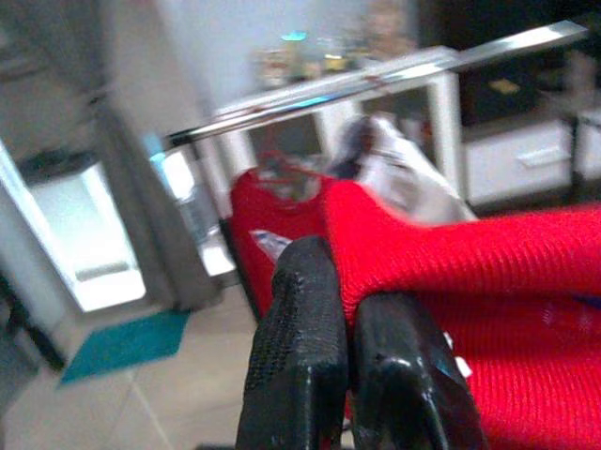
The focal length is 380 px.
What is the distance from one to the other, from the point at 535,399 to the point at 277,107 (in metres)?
0.638

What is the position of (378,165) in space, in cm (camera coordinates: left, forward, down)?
(-12.8, 64.9, -10.3)

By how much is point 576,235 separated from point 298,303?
4.7cm

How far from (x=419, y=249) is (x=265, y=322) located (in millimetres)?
29

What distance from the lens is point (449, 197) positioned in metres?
0.564

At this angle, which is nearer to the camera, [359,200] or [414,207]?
[359,200]

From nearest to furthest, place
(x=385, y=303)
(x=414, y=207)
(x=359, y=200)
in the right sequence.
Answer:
1. (x=385, y=303)
2. (x=359, y=200)
3. (x=414, y=207)

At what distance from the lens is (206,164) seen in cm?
67.0

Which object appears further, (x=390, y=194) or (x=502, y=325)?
(x=390, y=194)

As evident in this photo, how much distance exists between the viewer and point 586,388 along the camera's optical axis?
0.076 meters

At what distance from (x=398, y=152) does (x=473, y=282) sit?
1.908 feet

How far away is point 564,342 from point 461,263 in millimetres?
37

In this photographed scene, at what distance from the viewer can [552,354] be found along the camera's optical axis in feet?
0.260

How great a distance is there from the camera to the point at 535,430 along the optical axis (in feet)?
0.245

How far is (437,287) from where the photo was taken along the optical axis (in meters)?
0.065

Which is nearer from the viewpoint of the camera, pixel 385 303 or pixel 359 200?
pixel 385 303

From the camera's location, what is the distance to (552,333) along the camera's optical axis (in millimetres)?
80

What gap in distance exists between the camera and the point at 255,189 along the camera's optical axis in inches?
29.58

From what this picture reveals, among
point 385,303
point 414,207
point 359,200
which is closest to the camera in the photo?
point 385,303

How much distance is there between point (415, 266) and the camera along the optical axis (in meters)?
0.064

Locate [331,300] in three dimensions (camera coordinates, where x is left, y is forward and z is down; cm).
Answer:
(-0.5, 6.4, 1.2)

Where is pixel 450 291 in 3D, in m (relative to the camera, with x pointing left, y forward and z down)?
(-0.025, 0.066, 0.011)

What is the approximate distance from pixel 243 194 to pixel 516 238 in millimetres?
731
